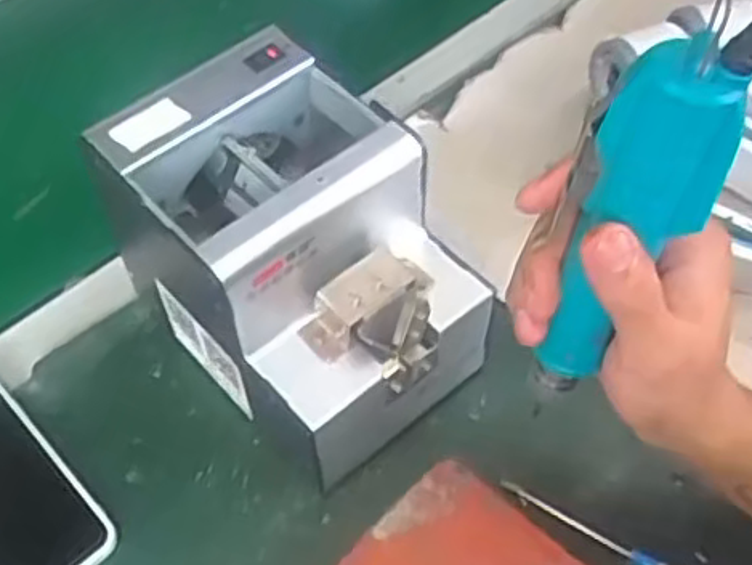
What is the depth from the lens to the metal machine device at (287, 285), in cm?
48.9
